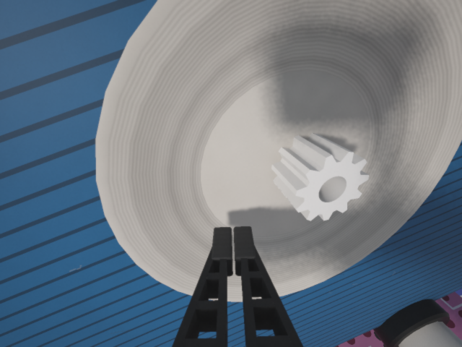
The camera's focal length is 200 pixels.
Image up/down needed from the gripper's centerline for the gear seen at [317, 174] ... up
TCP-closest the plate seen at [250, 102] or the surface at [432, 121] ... the plate seen at [250, 102]
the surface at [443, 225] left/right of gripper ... right
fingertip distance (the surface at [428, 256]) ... 9.1 inches
